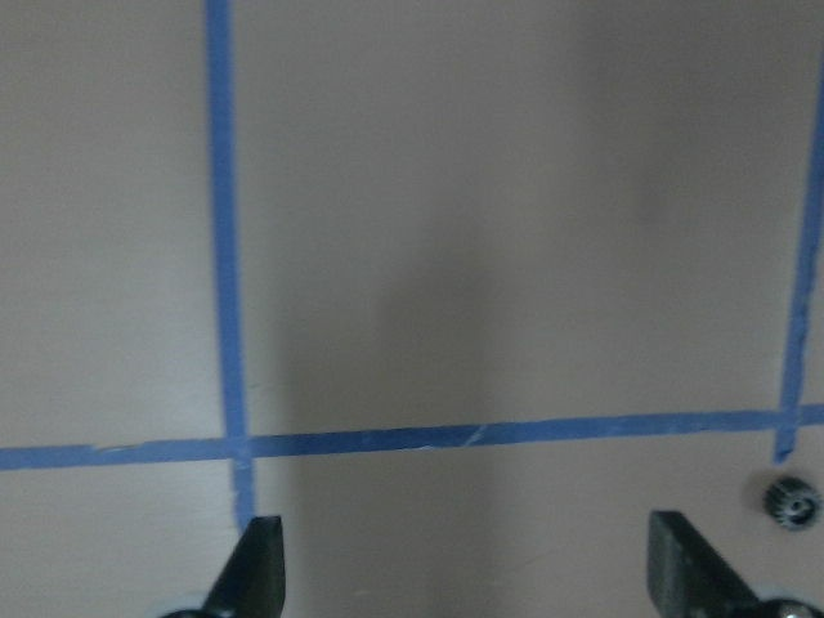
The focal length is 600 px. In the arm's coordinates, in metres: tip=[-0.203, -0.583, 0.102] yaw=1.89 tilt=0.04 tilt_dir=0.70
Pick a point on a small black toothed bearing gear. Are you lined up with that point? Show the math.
Small black toothed bearing gear: pixel (791, 501)
Where the gripper would land: (442, 408)
Error right in the image ≈ 0.158 m
Error up in the image ≈ -0.048 m
Image right, in the arm's axes = (cos(yaw), sin(yaw)) = (cos(1.89), sin(1.89)) = (-0.314, 0.949)
Image up, in the arm's axes = (-sin(yaw), cos(yaw)) = (-0.949, -0.314)
Move = error right · image right + error up · image up = 0.158 · (-0.314, 0.949) + (-0.048) · (-0.949, -0.314) = (-0.004, 0.165) m
Goal = tip + move = (-0.203, -0.583) + (-0.004, 0.165) = (-0.207, -0.418) m
Length of the move = √((-0.004)² + 0.165²) = 0.165 m
Lined up (within 0.02 m)? 0.165 ≥ 0.02, so no
